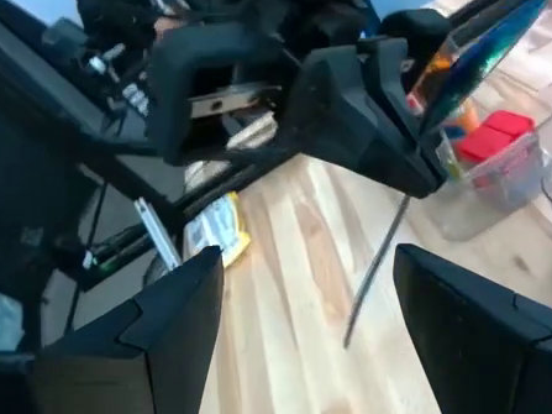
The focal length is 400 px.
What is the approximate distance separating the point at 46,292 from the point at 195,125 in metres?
3.283

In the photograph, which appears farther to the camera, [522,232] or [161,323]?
[522,232]

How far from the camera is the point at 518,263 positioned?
39.7 centimetres

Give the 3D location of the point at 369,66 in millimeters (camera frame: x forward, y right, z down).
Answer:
(198, 47, -70)

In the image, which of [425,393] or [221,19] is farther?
[425,393]

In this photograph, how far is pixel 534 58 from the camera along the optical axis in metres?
0.533

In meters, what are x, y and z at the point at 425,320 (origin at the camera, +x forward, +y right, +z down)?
(0.098, 0.036, 0.028)

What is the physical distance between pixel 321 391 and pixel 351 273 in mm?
141

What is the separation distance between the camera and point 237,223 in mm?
648

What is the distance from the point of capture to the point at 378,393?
40.2cm

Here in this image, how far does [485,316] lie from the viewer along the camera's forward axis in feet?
0.243

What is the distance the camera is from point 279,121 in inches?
7.74

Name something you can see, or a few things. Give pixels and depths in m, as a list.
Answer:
- handle (369, 279): 0.484 m

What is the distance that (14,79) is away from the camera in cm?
56.0

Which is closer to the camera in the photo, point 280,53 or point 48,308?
point 280,53

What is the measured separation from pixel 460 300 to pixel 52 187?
352.8 cm

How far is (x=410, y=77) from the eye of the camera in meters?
0.260

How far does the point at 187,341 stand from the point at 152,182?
684 mm
